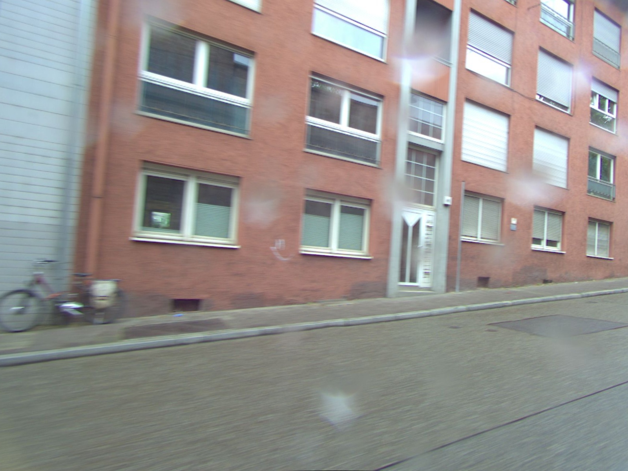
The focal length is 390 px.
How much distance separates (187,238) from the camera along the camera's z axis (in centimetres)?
817

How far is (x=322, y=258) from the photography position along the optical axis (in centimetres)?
939

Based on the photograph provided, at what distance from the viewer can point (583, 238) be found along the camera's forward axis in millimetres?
14978

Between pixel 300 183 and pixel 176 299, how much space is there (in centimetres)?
363

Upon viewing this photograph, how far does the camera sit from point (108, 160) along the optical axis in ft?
24.1

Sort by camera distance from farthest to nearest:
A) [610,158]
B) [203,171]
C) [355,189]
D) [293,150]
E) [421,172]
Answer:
[610,158] → [421,172] → [355,189] → [293,150] → [203,171]

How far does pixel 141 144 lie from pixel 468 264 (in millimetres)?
9423

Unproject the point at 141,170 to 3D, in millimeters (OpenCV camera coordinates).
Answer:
(-3372, -1233, 7804)

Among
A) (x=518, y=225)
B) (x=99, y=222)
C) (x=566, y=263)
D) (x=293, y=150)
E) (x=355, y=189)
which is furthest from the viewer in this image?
(x=566, y=263)

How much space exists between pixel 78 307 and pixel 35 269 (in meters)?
0.90

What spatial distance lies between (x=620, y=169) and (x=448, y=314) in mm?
13863

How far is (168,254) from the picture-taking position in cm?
784

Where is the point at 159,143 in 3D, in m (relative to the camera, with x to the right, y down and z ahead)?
(-2.99, -1.72, 7.76)

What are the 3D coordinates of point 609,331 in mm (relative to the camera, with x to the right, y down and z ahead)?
(5072, 1580, 6331)

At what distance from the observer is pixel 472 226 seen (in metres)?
12.1

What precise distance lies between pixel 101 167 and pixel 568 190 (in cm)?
1534

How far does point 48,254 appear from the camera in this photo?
6.98 meters

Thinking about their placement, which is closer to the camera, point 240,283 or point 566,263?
point 240,283

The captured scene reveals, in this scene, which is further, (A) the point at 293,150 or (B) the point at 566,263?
(B) the point at 566,263

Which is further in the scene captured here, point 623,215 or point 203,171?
point 623,215

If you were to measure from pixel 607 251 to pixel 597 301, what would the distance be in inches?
322

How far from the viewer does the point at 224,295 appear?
328 inches

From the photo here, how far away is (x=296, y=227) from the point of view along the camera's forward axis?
9.07m
